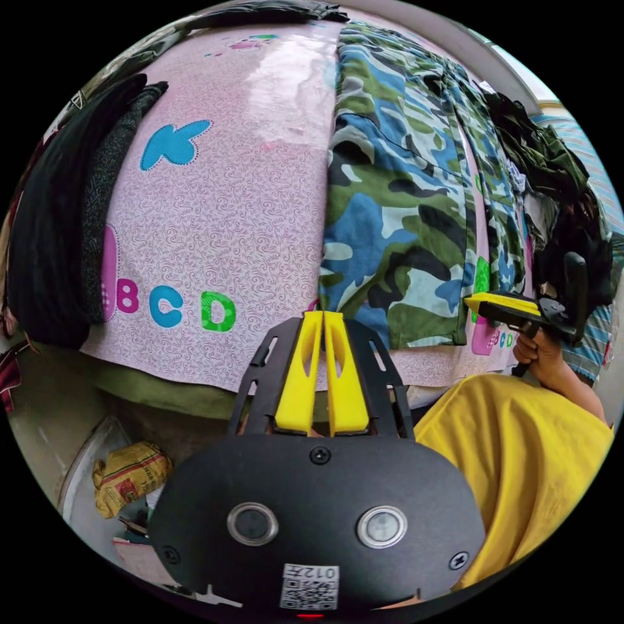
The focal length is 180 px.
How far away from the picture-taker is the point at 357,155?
0.15 m

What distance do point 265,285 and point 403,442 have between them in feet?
0.52

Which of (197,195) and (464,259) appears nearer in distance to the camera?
(197,195)

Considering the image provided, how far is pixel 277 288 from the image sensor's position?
0.558ft

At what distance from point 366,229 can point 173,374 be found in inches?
10.13

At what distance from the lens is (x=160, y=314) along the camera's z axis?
0.480ft

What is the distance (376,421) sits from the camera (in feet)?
0.20

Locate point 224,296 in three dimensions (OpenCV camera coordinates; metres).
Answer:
(-0.085, -0.020, 0.160)

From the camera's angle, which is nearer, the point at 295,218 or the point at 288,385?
the point at 288,385

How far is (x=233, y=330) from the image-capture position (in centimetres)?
16.8

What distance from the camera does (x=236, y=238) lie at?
152 millimetres

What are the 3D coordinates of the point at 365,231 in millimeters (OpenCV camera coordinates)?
(52, -88, 172)

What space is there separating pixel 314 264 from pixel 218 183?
128mm

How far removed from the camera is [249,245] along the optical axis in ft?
0.51

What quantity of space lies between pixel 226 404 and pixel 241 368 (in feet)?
0.20

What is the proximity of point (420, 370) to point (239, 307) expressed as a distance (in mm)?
255

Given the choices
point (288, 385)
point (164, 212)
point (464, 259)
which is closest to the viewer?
point (288, 385)

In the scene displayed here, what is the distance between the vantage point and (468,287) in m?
0.22

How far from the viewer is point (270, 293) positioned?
170mm

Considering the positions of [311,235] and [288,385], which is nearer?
[288,385]

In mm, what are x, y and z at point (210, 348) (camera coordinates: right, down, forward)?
(-105, 31, 167)

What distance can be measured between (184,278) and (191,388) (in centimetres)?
12.1

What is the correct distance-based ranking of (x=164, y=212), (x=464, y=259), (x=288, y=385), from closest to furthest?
(x=288, y=385) → (x=164, y=212) → (x=464, y=259)
